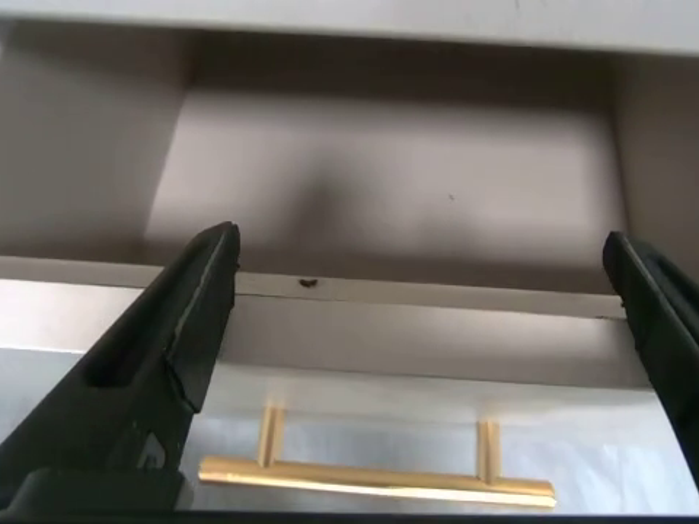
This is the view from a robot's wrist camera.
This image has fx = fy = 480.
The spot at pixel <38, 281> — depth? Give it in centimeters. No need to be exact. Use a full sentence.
The camera is separated from the spot at pixel <38, 281> by 13 centimetres.
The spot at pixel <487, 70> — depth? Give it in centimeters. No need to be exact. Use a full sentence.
The camera is separated from the spot at pixel <487, 70> by 35 centimetres.
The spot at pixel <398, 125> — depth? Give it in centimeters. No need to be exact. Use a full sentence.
The camera is separated from the spot at pixel <398, 125> by 34 centimetres.
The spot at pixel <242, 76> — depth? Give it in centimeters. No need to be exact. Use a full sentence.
The camera is separated from the spot at pixel <242, 76> by 36 centimetres.
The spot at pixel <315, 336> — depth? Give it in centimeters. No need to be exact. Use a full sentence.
The camera is separated from the spot at pixel <315, 336> by 12 centimetres.
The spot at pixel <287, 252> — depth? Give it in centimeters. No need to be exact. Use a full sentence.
The camera is separated from the spot at pixel <287, 252> by 30 centimetres.
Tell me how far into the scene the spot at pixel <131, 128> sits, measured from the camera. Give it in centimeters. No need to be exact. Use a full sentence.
The camera sees the spot at pixel <131, 128> at a depth of 30 centimetres.
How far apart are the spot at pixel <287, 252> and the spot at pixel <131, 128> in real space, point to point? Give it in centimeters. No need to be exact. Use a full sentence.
The straight-line distance between the spot at pixel <287, 252> and the spot at pixel <131, 128> is 12 centimetres.
